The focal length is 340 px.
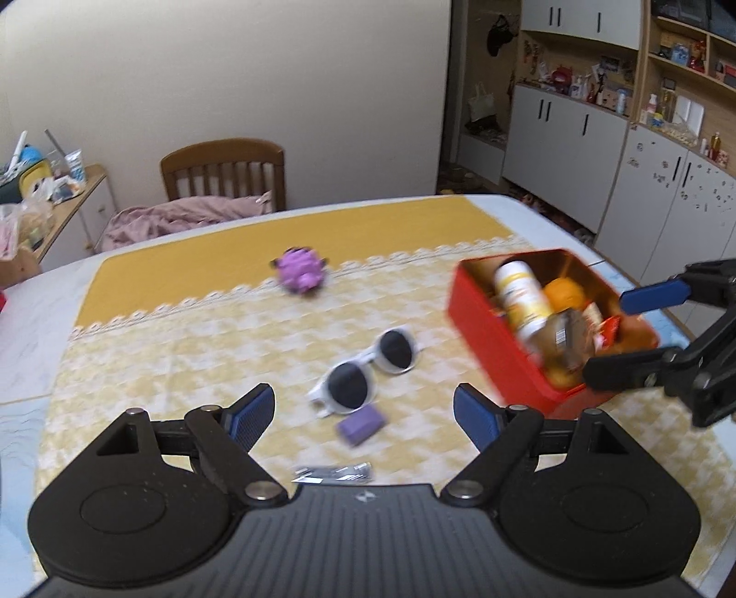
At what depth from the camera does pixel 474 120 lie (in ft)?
8.88

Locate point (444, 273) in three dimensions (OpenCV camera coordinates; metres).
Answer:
(0.104, -0.043, 0.438)

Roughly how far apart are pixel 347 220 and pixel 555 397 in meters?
0.41

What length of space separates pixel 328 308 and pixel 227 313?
0.380 feet

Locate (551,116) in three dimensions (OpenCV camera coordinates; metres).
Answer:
(1.284, -1.309, 1.839)

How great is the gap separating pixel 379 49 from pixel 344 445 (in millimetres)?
1248

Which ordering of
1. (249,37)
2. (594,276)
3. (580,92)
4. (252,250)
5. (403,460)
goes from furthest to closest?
(580,92) > (249,37) > (252,250) > (594,276) > (403,460)

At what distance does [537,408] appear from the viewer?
238 millimetres

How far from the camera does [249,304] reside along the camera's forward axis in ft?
1.25

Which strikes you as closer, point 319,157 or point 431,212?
point 431,212

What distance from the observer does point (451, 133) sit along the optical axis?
9.423ft

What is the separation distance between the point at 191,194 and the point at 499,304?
107.2 centimetres

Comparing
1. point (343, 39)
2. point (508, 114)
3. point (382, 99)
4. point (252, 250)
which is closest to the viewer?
point (252, 250)

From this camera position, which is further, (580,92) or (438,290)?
(580,92)

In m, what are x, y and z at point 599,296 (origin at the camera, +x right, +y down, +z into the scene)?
(0.285, -0.013, 0.348)

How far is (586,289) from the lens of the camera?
0.37m

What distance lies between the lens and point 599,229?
1.80 meters

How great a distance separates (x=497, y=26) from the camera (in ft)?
6.94

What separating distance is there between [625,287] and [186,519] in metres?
0.61

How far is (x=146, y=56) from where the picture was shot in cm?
69.2

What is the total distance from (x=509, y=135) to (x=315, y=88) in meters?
1.93

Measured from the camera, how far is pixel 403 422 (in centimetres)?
27.5

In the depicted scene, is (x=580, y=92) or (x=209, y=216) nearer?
(x=209, y=216)
